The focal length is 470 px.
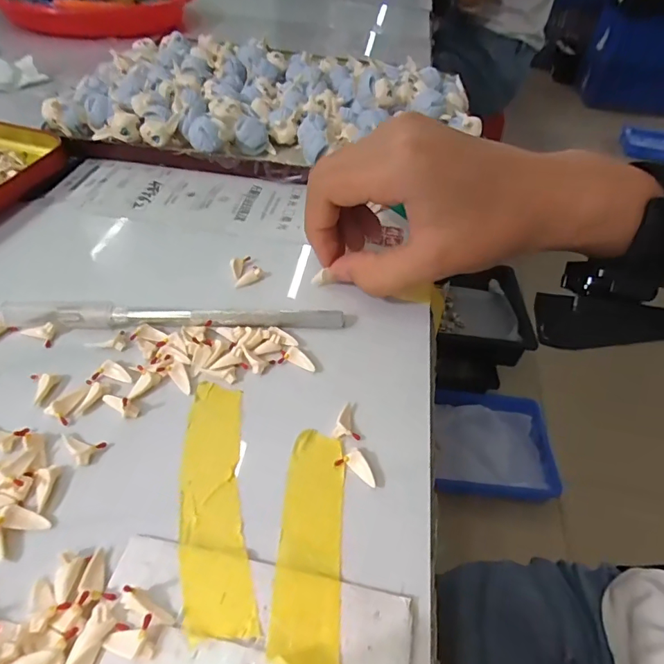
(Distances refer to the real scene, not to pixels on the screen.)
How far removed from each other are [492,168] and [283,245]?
12.5 centimetres

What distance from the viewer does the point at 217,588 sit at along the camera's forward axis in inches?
5.53

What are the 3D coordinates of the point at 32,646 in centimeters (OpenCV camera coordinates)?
(-8.0, 8.4, 12.6)

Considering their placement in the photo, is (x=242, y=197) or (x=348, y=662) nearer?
(x=348, y=662)

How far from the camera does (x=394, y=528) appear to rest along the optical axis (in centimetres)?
16.1

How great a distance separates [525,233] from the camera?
20.6 cm

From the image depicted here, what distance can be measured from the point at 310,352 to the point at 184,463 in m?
0.07

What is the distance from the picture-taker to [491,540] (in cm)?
92.4

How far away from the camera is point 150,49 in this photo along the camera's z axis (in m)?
0.41

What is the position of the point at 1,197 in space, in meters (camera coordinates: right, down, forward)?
(-0.188, -0.077, 0.269)

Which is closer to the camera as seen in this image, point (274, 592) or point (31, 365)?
point (274, 592)

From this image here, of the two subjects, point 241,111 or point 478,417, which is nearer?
point 241,111

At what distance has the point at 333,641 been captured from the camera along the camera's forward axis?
13.3 centimetres

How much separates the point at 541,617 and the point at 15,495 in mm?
310

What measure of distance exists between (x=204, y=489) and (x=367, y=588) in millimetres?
63

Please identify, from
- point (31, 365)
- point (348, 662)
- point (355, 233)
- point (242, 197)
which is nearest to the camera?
point (348, 662)

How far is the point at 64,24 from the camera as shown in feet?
1.62

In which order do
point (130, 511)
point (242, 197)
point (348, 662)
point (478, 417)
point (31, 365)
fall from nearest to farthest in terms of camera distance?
point (348, 662)
point (130, 511)
point (31, 365)
point (242, 197)
point (478, 417)

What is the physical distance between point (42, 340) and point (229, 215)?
0.417 feet

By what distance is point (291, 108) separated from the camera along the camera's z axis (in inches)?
13.41

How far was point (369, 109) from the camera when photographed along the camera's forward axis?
13.40 inches

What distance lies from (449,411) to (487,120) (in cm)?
78.4

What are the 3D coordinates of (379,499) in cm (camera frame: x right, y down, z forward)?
(1.7, 5.9, 16.8)
